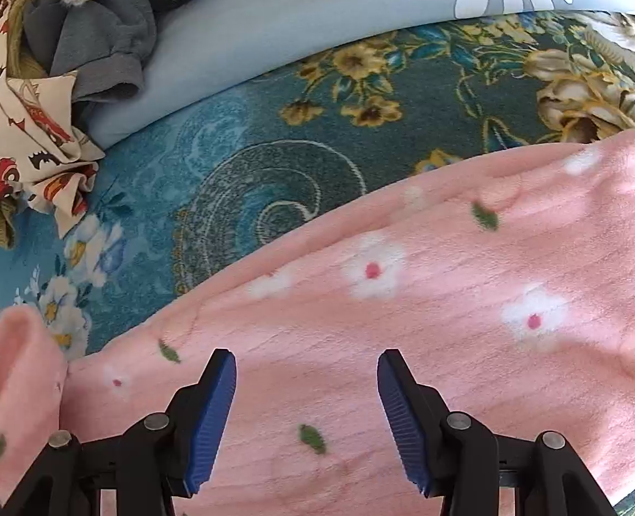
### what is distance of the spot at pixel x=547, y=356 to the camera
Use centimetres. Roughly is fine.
About 13 cm

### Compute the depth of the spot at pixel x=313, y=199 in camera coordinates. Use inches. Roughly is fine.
About 9 in

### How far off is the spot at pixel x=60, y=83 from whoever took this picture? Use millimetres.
About 186 mm

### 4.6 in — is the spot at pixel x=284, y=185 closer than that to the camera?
No

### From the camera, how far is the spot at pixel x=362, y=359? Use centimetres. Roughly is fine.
About 16 cm

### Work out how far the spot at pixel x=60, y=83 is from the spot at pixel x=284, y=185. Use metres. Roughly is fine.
About 0.21 m

